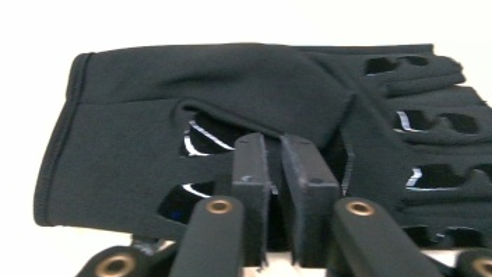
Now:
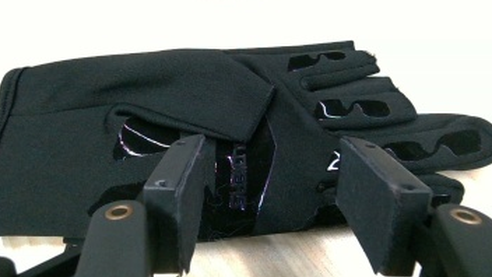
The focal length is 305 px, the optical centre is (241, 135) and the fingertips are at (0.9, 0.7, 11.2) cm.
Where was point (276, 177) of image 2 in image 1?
[350, 189]
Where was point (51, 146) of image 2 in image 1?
[118, 138]
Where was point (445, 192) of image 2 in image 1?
out of view
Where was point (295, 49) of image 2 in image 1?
[372, 50]
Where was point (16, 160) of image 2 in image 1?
[85, 150]
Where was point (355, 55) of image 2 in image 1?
[438, 61]
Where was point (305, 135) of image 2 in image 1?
[383, 147]
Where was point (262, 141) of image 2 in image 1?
[334, 150]
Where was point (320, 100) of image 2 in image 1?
[401, 109]
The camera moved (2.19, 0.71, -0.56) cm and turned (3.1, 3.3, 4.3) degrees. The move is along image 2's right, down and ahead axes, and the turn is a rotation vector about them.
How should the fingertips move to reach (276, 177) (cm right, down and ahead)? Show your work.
Match in image 1: (350, 189)
Lens distortion: small
Corrected for the turn = (350, 189) rotated by (-3.1, -3.3, -4.3) degrees = (336, 197)
Disparity in x = 336 − 276 = 60 px
Pixels from centre = 336 − 241 = 95 px
Depth = (focal length × move right − pixels from centre × move ahead) ÷ disparity = (305 × 2.19 − 95 × (-0.56)) ÷ 60 = (667.95 − (-53.2)) ÷ 60 = 721.15 ÷ 60 = 12.0 cm
Right of the camera = (x − centre x) × depth ÷ focal length = (276 − 241) × 12.0 ÷ 305 = 1.4 cm
Down from the camera = (y − centre y) × depth ÷ focal length = (177 − 135) × 12.0 ÷ 305 = 1.7 cm
From the fingertips = (right, down, depth) − fingertips = (1.4, 1.7, 12.0) − (0.9, 0.7, 11.2) = (0.5, 1.0, 0.8) cm
Between the fingers? maybe
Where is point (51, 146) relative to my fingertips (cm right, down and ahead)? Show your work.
Match in image 1: (118, 138)
Lens distortion: small
Corrected for the turn = (118, 138) rotated by (-3.1, -3.3, -4.3) degrees = (98, 165)
Disparity in x = 98 − 51 = 47 px
Pixels from centre = 98 − 241 = -143 px
Depth = (focal length × move right − pixels from centre × move ahead) ÷ disparity = (305 × 2.19 − (-143) × (-0.56)) ÷ 47 = (667.95 − 80.08) ÷ 47 = 587.87 ÷ 47 = 12.5 cm
Right of the camera = (x − centre x) × depth ÷ focal length = (51 − 241) × 12.5 ÷ 305 = -7.8 cm
Down from the camera = (y − centre y) × depth ÷ focal length = (146 − 135) × 12.5 ÷ 305 = 0.5 cm
From the fingertips = (right, down, depth) − fingertips = (-7.8, 0.5, 12.5) − (0.9, 0.7, 11.2) = (-8.7, -0.2, 1.3) cm
Between the fingers? no
